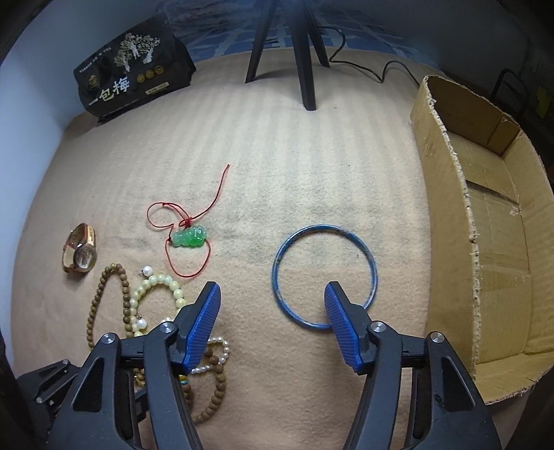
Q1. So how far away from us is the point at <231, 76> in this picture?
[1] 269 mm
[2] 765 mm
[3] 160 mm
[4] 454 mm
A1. 1

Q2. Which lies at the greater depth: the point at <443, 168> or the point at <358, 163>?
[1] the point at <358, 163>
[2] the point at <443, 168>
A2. 1

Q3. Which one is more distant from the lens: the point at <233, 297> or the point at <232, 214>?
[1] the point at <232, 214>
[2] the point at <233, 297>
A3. 1

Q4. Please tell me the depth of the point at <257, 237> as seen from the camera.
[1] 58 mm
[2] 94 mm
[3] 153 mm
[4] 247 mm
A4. 3

